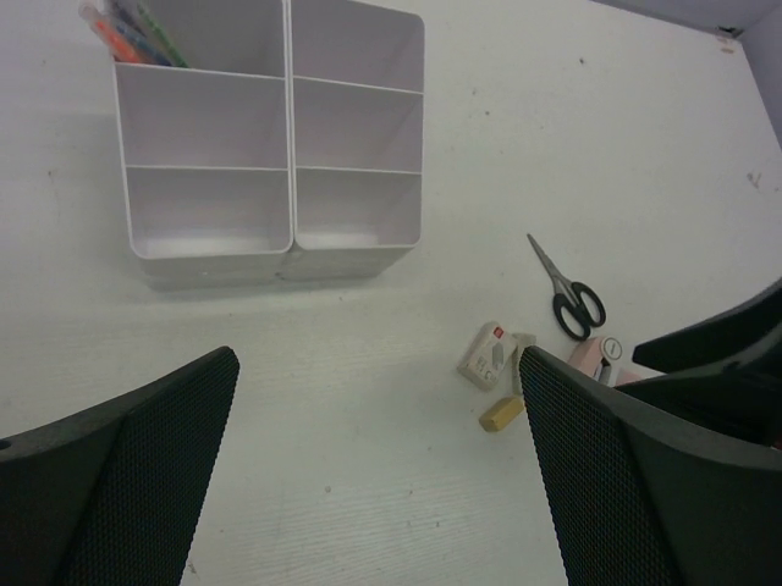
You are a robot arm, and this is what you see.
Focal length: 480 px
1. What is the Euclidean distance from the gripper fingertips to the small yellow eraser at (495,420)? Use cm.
26.4 centimeters away.
